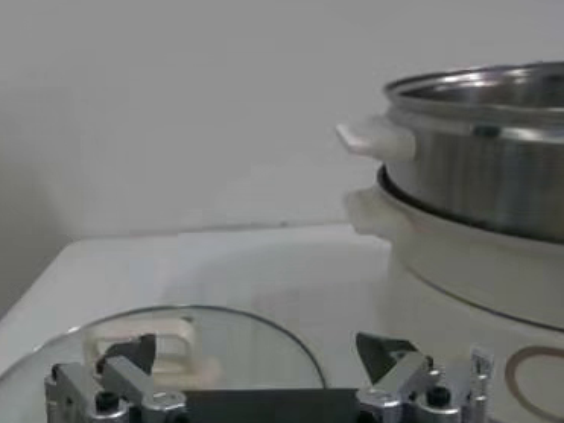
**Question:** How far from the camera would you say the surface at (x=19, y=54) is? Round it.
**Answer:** Relative to the camera, the surface at (x=19, y=54) sits at a depth of 64 cm.

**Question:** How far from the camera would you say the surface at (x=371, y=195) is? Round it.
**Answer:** Relative to the camera, the surface at (x=371, y=195) sits at a depth of 41 cm.

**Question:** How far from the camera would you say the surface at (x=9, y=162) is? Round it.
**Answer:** Relative to the camera, the surface at (x=9, y=162) sits at a depth of 69 cm.

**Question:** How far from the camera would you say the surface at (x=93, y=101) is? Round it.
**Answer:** Relative to the camera, the surface at (x=93, y=101) sits at a depth of 67 cm.

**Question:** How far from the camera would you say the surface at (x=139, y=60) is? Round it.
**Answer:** Relative to the camera, the surface at (x=139, y=60) sits at a depth of 66 cm.

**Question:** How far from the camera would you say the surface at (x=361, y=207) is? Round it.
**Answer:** Relative to the camera, the surface at (x=361, y=207) sits at a depth of 40 cm.

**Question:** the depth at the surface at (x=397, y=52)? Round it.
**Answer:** The depth at the surface at (x=397, y=52) is 68 cm.

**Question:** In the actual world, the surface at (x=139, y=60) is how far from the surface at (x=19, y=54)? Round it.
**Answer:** The straight-line distance between the surface at (x=139, y=60) and the surface at (x=19, y=54) is 16 cm.

